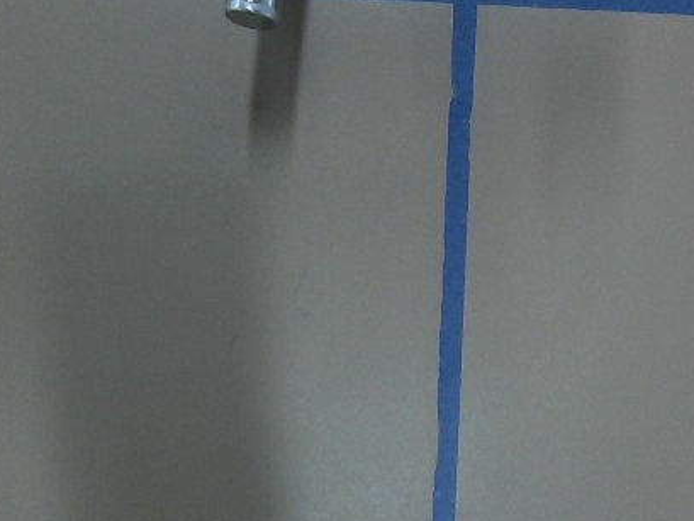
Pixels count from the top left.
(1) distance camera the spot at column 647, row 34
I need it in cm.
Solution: 32.1 centimeters
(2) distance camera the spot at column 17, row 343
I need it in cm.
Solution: 34.3 centimeters
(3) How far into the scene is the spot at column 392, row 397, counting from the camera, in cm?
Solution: 33.8 centimeters
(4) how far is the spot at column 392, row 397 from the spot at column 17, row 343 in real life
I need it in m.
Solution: 0.158 meters
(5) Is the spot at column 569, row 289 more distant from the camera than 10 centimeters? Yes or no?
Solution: Yes
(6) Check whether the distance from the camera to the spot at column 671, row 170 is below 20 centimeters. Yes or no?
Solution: No
